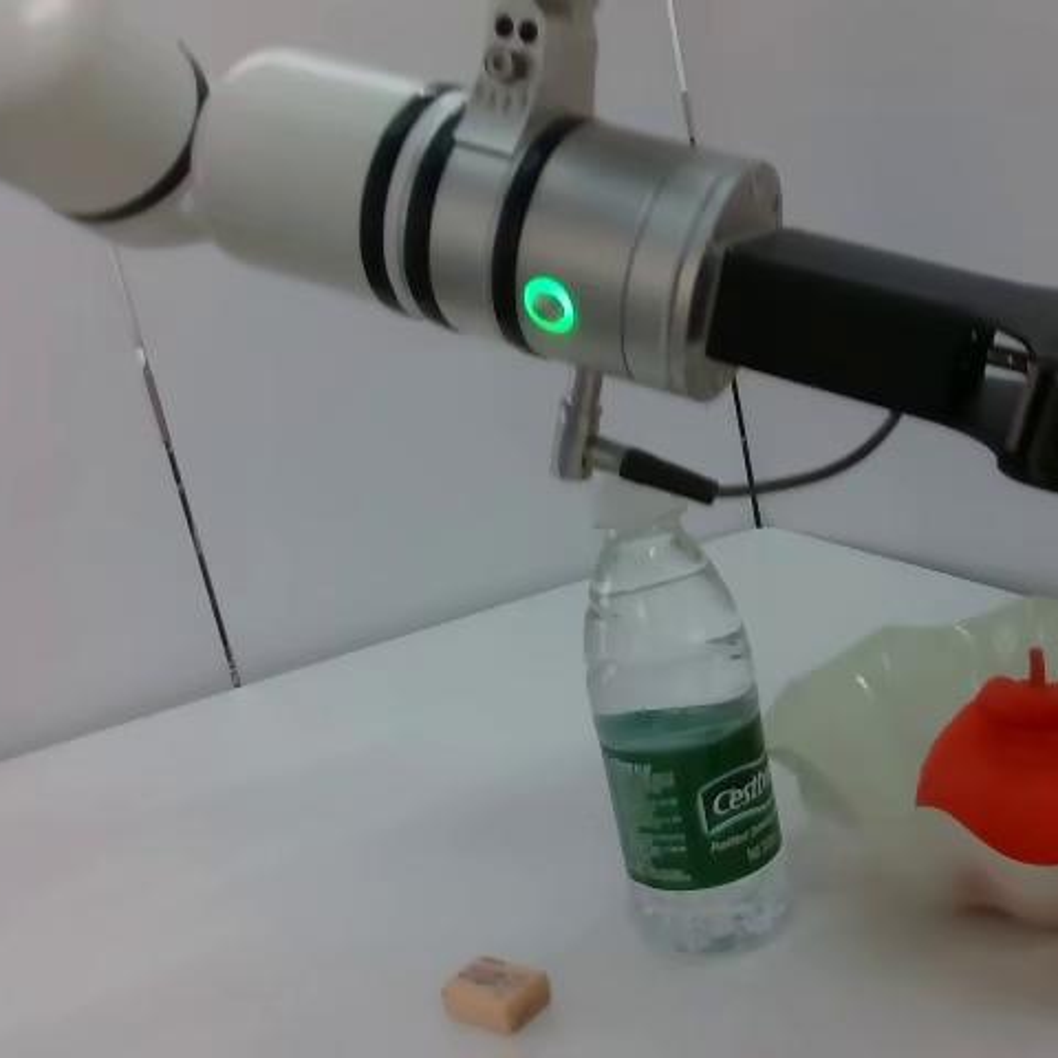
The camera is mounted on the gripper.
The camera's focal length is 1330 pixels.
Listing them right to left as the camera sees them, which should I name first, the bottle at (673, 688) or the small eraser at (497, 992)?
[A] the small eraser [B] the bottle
B
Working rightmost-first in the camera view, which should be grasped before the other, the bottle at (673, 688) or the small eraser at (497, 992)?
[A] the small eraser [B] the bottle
B
